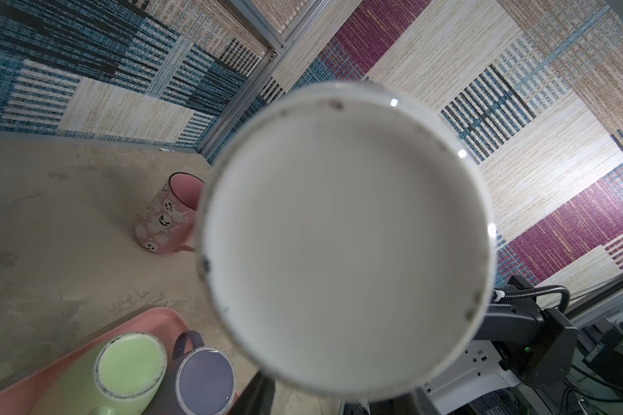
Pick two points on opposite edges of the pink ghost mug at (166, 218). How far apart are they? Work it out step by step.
True span ≈ 13.3 cm
Edges: (162, 254), (173, 173)
Apparent span = √((173 - 162)² + (254 - 173)²) = 82 px
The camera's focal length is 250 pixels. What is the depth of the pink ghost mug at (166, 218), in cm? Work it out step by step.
Distance = focal length × true span / apparent span = 250 × 13.3 / 82 = 40.5 cm
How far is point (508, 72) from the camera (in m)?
0.591
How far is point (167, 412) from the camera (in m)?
0.255
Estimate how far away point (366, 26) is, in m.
0.644
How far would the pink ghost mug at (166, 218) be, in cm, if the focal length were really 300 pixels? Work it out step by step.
Distance = focal length × true span / apparent span = 300 × 13.3 / 82 = 48.7 cm
